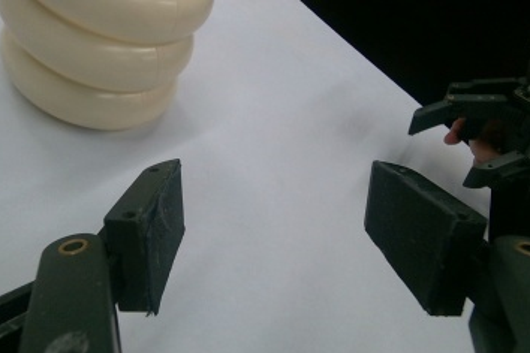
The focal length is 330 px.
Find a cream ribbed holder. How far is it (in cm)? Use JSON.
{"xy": [96, 54], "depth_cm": 15.6}
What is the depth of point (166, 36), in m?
0.160
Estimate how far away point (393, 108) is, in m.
0.437
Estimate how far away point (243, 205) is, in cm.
22.4
